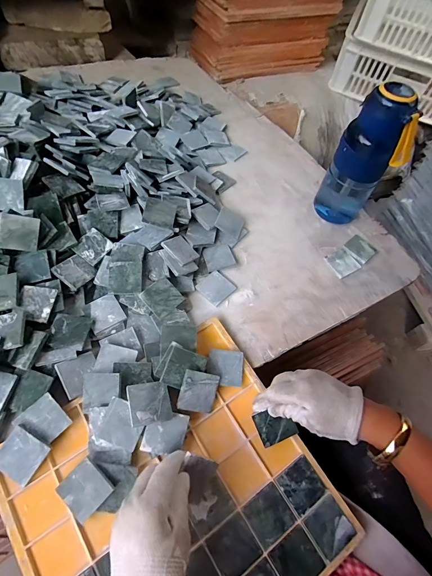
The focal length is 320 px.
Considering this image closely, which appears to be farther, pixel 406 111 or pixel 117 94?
pixel 117 94

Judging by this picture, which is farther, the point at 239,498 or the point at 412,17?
the point at 412,17

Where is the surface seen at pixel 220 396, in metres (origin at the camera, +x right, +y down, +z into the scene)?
(0.006, 0.146, 0.427)

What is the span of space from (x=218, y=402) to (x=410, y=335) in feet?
2.812

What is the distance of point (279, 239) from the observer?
56.8 cm

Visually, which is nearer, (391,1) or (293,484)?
(293,484)

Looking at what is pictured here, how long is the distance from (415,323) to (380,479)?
0.717 metres

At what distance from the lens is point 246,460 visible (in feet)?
1.299

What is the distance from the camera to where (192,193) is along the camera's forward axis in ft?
1.818

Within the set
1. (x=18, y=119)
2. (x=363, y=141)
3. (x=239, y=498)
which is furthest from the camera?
(x=18, y=119)

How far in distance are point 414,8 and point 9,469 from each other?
1.119 metres

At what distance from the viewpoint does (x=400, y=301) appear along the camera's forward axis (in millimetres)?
1133

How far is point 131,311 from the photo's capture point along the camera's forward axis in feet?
1.538

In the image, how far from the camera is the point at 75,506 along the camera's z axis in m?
0.354

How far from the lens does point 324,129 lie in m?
0.902

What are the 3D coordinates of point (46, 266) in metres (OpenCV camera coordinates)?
(-0.248, -0.032, 0.462)

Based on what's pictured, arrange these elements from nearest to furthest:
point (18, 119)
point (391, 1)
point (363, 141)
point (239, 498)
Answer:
1. point (239, 498)
2. point (363, 141)
3. point (18, 119)
4. point (391, 1)

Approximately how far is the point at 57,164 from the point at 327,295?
49.3 centimetres

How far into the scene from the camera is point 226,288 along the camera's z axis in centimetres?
51.0

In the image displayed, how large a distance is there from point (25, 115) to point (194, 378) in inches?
22.99

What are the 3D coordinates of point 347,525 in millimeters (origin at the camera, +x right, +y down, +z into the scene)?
(156, 281, 375)

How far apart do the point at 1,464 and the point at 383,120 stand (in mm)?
643

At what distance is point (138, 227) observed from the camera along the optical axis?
0.528m
